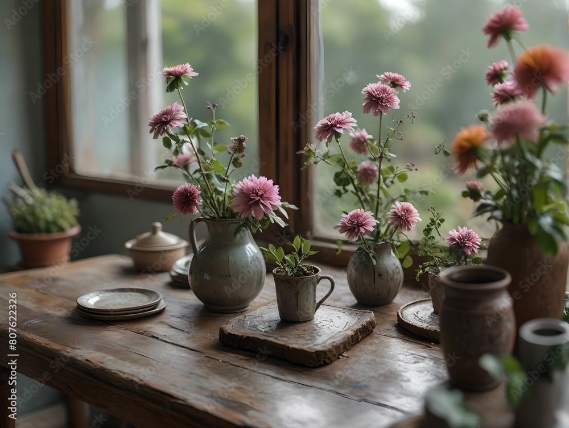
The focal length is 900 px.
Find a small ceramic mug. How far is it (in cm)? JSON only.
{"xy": [299, 295], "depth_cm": 148.1}
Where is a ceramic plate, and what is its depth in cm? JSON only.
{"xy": [123, 316], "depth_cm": 159.6}
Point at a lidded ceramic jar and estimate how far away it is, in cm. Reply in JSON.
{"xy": [156, 249], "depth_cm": 190.0}
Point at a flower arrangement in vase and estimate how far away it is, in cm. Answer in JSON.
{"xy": [217, 201], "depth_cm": 160.2}
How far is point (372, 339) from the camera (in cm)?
148.1
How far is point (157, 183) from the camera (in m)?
2.343
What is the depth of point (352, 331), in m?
1.455
